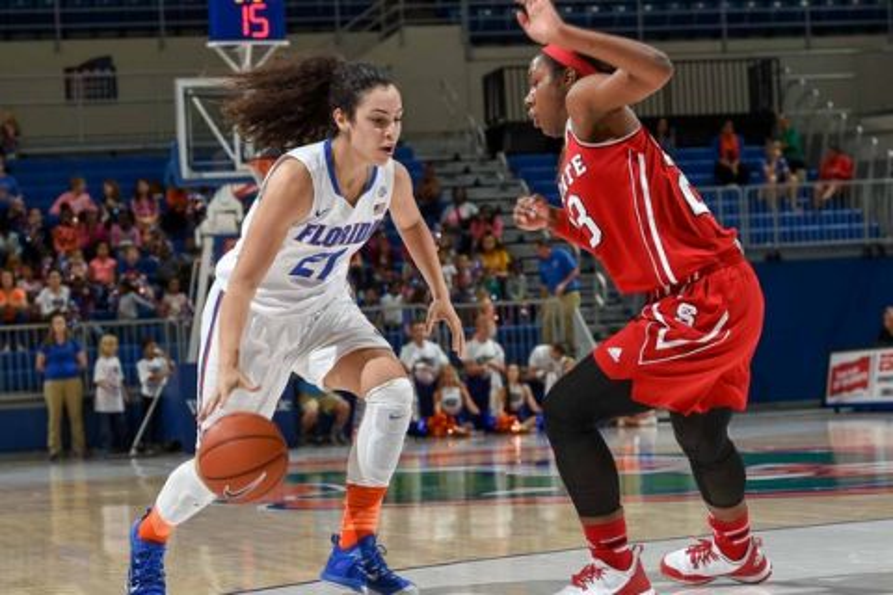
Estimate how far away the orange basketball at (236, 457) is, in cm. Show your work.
Opposite edges: (195, 458), (288, 458)
True size ≈ 30.8 cm
Size in pixels = 288 − 195 = 93 px
Focal length ≈ 1760 px
Depth = focal length × true size ÷ size in pixels = 1760 × 30.8 ÷ 93 = 582.9 cm
